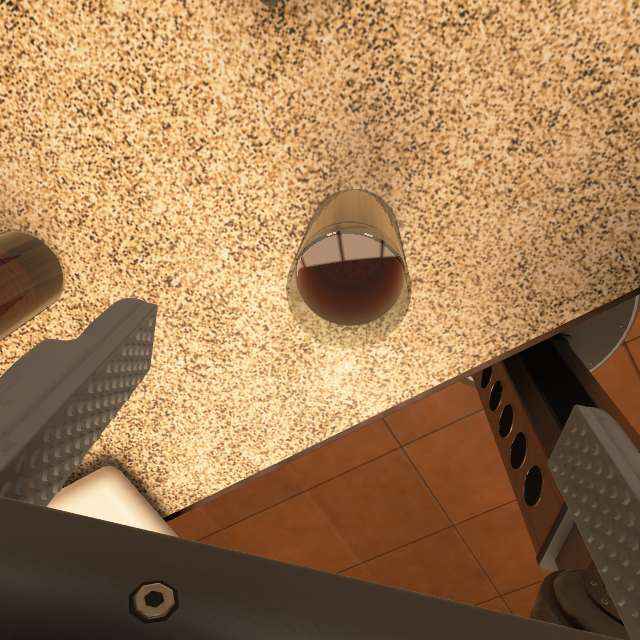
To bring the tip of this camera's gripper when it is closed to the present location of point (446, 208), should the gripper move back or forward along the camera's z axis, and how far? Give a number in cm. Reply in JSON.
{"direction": "forward", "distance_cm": 41.4}

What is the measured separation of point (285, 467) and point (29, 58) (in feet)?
4.990

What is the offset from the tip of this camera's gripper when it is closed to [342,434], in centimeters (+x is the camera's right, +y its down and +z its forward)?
(1.8, 12.8, 57.2)

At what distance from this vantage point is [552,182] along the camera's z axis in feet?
1.800

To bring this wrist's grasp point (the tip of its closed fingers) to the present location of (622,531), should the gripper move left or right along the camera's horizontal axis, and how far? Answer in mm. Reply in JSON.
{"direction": "right", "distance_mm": 51}

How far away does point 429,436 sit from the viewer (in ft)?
5.828

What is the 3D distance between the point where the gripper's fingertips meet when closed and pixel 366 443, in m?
1.700

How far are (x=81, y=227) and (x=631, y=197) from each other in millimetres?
557

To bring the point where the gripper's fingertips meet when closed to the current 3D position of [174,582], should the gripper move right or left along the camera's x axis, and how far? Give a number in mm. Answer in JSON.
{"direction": "left", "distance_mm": 25}

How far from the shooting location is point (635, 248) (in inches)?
22.31

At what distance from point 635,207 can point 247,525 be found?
1.732 metres

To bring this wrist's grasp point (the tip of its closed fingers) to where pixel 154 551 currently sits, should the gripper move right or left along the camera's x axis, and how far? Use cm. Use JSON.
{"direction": "left", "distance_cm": 2.8}

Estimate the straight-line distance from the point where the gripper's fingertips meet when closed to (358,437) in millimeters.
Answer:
1688

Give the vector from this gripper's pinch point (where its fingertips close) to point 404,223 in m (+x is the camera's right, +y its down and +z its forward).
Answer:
(0.075, -0.115, 0.423)

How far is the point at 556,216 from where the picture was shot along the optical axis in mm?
561

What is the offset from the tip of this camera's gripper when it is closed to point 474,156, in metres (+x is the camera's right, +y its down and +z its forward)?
(0.138, -0.175, 0.394)

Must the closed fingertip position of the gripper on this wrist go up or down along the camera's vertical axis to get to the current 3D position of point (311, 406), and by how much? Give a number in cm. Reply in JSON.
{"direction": "down", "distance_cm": 8.4}

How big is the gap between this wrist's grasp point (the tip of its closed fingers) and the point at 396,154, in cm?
44.1

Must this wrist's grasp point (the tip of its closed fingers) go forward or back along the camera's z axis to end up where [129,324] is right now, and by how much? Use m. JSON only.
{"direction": "back", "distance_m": 0.019}

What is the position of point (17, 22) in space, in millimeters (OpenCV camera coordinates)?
(-283, -278, 530)
